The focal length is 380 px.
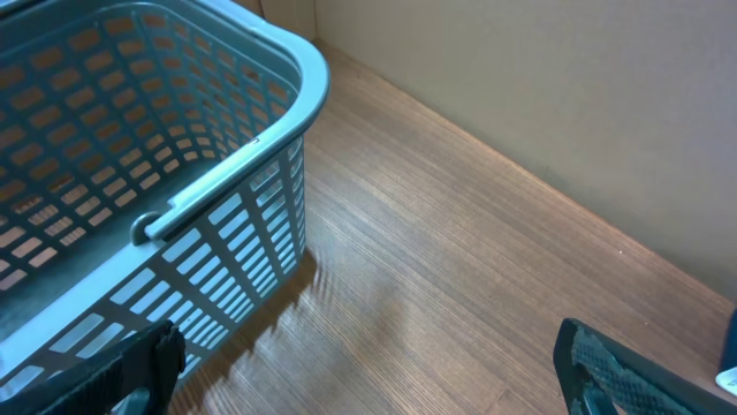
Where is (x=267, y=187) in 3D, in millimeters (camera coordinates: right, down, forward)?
(-77, -16, 284)

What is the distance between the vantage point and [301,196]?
13.97 inches

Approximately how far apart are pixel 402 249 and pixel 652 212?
333mm

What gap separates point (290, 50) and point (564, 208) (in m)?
0.447

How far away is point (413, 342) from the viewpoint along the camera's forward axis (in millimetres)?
436

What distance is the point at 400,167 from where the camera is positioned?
579 millimetres

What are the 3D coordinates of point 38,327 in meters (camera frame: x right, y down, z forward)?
(-0.156, 0.056, 0.174)

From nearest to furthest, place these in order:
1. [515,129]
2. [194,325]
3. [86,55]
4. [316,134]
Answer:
[194,325] < [86,55] < [515,129] < [316,134]

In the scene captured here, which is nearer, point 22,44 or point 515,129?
point 22,44

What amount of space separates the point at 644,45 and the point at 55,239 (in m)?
0.685

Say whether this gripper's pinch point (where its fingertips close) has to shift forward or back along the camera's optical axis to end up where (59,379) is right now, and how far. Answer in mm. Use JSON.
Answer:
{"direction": "back", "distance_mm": 30}

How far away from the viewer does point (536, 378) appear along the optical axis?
16.37 inches

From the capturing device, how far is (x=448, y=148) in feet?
1.975

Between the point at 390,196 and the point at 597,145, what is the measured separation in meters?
0.282

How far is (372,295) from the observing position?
18.39 inches

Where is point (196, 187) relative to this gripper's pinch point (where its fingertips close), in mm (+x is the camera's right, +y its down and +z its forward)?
(-95, -45, 112)

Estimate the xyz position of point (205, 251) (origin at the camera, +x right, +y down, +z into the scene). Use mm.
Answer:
(-116, 31, 264)

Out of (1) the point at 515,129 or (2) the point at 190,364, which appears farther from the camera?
(1) the point at 515,129

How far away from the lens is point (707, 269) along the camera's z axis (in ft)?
1.559

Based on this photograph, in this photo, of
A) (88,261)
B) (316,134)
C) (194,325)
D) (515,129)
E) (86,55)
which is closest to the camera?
(194,325)

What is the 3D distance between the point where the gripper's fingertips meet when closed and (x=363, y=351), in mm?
360

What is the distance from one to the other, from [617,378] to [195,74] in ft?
1.469

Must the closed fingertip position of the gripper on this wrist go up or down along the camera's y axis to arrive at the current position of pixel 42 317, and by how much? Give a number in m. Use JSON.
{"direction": "down", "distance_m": 0.019}

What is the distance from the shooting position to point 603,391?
0.249 ft

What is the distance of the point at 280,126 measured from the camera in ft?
0.767

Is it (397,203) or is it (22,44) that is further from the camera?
(397,203)

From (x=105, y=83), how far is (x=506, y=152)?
54.4 cm
